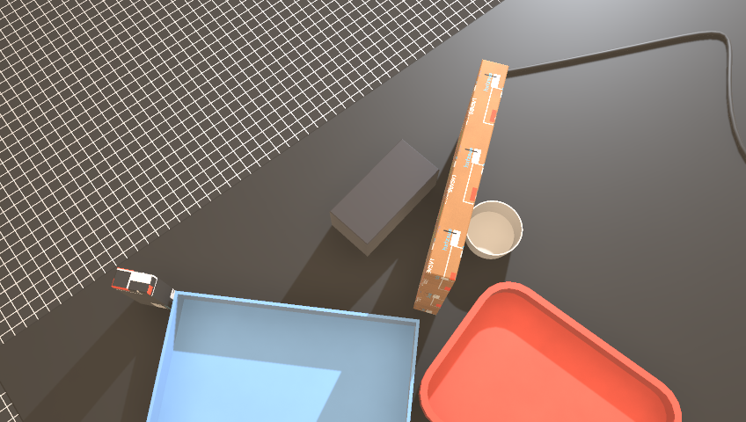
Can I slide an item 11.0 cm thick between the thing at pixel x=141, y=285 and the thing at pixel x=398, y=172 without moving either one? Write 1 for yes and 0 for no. 1
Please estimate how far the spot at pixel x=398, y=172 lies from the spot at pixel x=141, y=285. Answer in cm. 26.1
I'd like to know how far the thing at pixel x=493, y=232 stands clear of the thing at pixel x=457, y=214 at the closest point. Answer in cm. 0.4
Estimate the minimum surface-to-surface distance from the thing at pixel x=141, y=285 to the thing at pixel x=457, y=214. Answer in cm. 23.4
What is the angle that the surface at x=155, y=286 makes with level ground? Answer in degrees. 89
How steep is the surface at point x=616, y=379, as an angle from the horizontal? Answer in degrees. 0
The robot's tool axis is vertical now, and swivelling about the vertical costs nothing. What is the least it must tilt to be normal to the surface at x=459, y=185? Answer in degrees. 0
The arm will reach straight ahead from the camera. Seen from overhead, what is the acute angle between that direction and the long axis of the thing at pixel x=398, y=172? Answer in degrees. 42
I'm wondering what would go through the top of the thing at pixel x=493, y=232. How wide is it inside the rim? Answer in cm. 5.5
